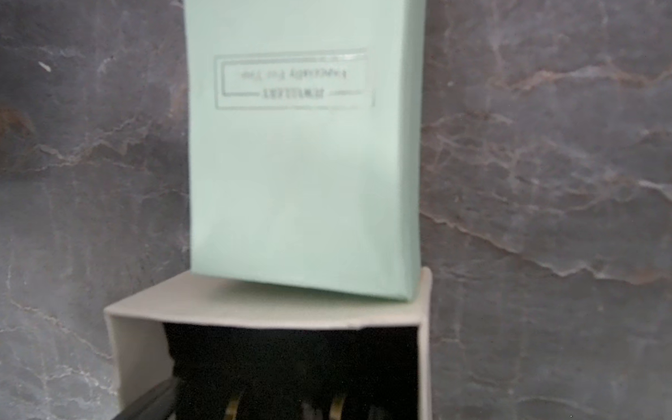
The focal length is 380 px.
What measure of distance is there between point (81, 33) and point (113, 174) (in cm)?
4.3

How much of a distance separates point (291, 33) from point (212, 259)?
48mm

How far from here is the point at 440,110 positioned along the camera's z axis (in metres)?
0.095

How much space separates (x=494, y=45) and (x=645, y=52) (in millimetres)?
32

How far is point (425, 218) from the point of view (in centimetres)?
9.9

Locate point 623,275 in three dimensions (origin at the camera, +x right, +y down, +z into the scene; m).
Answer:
(0.068, 0.014, 0.088)

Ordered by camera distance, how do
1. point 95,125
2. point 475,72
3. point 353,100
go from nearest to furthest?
1. point 353,100
2. point 475,72
3. point 95,125

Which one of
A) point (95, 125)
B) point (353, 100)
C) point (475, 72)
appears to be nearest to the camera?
point (353, 100)

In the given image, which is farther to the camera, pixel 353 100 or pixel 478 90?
pixel 478 90

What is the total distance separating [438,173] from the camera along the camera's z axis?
9.7cm

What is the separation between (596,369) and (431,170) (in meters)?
0.061

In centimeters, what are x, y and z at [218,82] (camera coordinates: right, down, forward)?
(-2.4, -2.5, 8.0)

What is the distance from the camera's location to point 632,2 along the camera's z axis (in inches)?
3.20

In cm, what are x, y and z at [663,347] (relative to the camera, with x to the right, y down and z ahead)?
(7.7, 3.0, 8.7)

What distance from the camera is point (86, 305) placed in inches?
5.38

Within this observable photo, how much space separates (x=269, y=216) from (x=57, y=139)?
99mm

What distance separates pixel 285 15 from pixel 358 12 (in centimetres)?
1.5

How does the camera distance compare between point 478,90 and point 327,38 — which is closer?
point 327,38

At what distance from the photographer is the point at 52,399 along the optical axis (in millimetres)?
147

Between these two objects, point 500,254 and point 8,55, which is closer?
point 500,254

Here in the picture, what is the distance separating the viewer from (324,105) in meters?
0.073

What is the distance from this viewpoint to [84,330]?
0.138 m

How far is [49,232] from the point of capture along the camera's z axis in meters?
0.138
